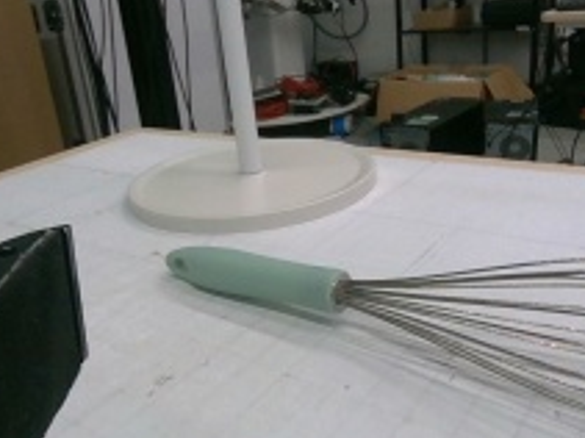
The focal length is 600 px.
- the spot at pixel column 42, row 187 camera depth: 564 mm
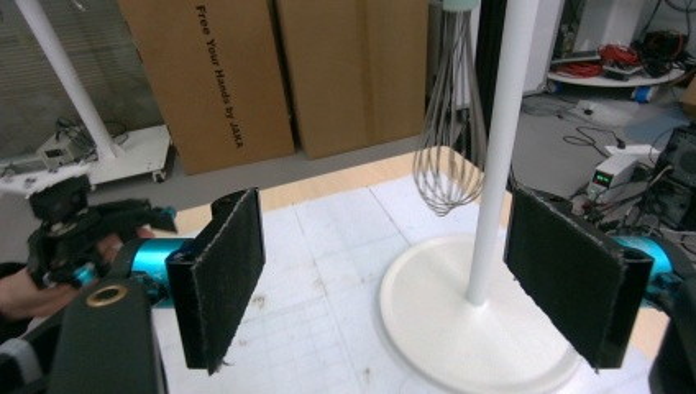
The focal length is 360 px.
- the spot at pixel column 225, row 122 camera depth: 1927 mm
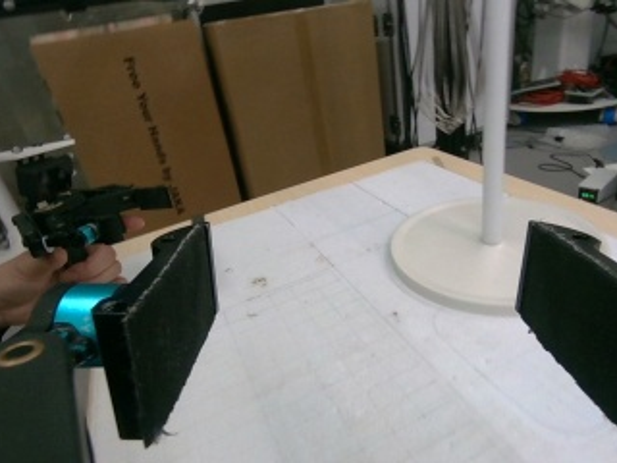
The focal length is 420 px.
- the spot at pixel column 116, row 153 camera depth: 1870 mm
